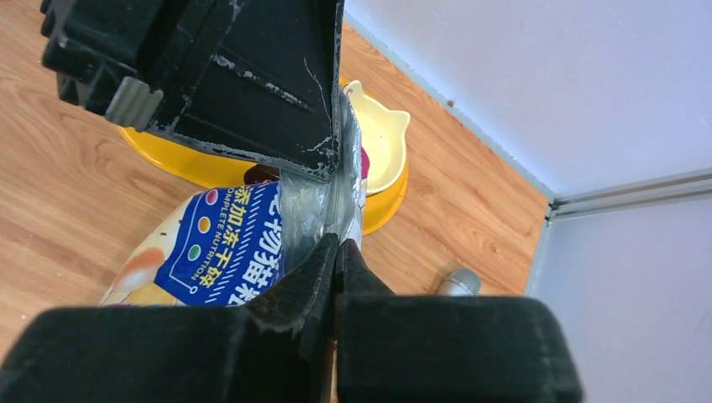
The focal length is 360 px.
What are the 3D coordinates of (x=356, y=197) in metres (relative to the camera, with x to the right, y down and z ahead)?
(0.002, -0.001, 0.150)

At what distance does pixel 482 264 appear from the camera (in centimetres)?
55.0

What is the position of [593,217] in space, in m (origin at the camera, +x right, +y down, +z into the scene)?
(0.423, 0.032, 0.628)

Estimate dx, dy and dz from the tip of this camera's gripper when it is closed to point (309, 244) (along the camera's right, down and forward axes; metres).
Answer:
(-0.012, 0.001, 0.002)

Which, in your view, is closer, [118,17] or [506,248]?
[118,17]

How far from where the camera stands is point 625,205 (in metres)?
0.585

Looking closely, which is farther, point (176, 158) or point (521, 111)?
point (521, 111)

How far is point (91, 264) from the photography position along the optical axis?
1.099 feet

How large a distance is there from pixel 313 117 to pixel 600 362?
0.570m

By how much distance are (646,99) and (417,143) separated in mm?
294

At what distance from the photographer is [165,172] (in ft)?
1.240

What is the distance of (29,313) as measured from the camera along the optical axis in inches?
12.18

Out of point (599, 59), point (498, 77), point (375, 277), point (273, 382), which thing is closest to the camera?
point (273, 382)

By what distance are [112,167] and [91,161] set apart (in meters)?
0.018

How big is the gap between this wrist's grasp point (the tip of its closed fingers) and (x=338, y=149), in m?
0.038

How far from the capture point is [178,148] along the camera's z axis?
0.366m

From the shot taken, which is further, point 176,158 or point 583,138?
point 583,138

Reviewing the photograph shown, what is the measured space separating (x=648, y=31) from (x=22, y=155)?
64.9 centimetres

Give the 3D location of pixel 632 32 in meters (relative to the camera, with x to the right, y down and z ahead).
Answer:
(0.314, -0.187, 0.400)

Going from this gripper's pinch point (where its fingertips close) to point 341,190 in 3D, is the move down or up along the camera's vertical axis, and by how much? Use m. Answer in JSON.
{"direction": "up", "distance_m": 0.022}

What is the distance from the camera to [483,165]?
59.1 centimetres

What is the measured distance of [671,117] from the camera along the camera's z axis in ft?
1.509

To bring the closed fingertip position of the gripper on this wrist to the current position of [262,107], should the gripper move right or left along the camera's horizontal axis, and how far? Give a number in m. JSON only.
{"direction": "left", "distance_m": 0.022}

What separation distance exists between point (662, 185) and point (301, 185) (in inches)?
24.59

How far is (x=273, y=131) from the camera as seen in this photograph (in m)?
0.118

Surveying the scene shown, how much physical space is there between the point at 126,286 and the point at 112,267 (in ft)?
0.412

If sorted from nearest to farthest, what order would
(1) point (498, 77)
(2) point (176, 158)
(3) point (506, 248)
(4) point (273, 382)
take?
(4) point (273, 382)
(2) point (176, 158)
(1) point (498, 77)
(3) point (506, 248)
